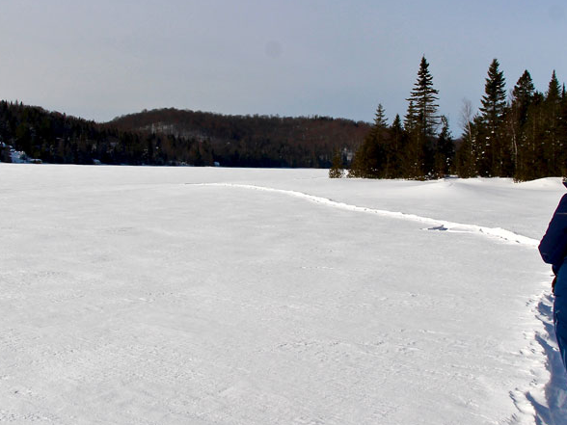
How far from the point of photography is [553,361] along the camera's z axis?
4.88m

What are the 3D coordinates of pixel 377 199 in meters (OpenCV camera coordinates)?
(3.24, -0.49, 22.04)

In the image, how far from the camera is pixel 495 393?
415cm

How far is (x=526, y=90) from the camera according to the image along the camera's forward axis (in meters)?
65.1

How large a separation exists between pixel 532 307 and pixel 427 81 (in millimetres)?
49951

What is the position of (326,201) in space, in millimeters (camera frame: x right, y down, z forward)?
(1350, -389, 20299)

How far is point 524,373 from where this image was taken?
455cm

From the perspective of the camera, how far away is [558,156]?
45097 millimetres

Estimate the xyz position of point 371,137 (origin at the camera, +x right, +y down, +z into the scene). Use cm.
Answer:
(772, -677, 5544)

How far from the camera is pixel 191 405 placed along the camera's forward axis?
3853 millimetres

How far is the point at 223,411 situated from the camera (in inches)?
148

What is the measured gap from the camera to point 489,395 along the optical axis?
4.12 metres

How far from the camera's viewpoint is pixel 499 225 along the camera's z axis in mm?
14360
